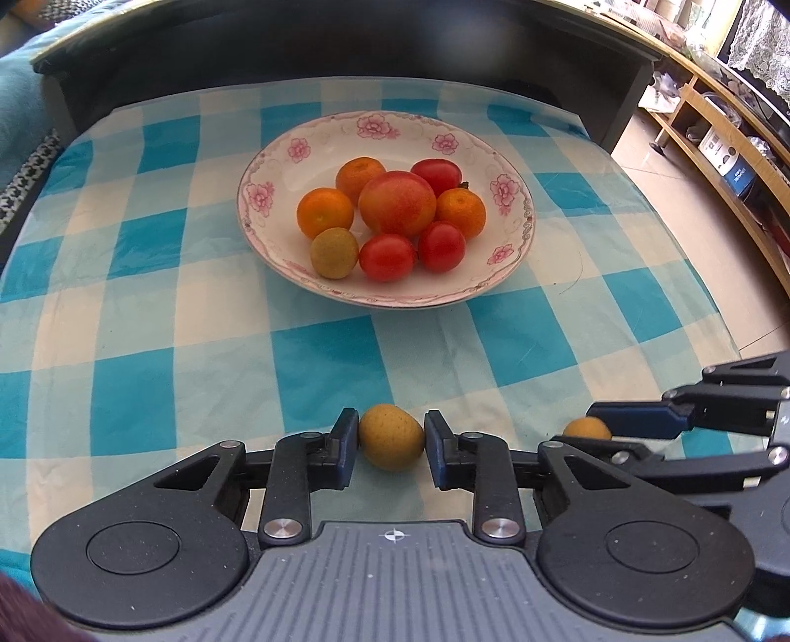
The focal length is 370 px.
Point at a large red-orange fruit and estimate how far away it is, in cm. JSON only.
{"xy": [397, 202], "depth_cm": 19.1}
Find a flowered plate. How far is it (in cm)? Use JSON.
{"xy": [503, 190], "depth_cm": 23.3}
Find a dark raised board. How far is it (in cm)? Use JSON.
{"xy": [345, 44], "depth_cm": 24.3}
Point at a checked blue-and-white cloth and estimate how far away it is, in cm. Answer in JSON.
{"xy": [147, 306], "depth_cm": 18.4}
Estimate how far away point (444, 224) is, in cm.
19.7
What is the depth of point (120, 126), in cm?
22.2
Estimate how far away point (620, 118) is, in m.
0.352
